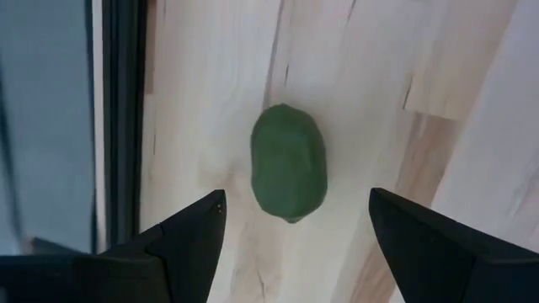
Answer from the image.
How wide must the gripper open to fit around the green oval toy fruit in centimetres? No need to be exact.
4 cm
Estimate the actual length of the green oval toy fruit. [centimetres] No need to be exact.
7 cm, roughly.
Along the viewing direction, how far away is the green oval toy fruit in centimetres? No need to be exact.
The depth is 16 cm.
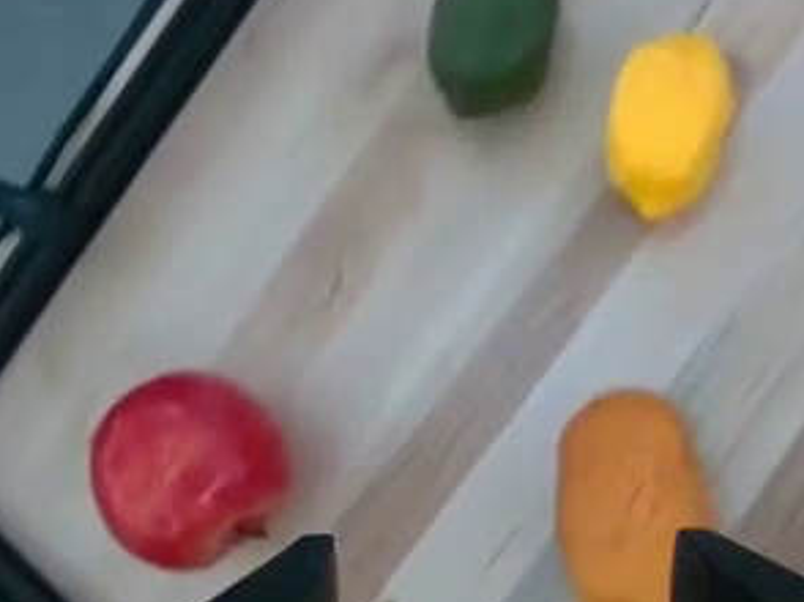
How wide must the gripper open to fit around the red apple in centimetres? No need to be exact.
8 cm
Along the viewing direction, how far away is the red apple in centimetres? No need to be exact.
The depth is 34 cm.
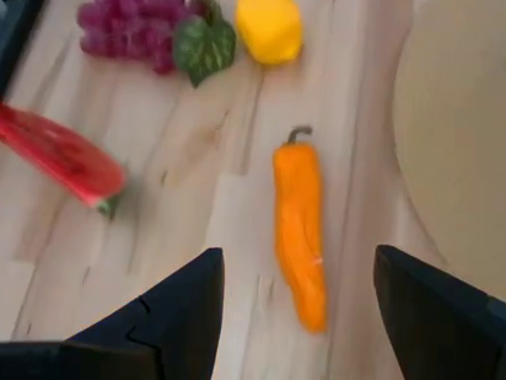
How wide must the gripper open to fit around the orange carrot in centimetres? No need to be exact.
3 cm
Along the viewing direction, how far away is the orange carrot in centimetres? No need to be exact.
The depth is 26 cm.
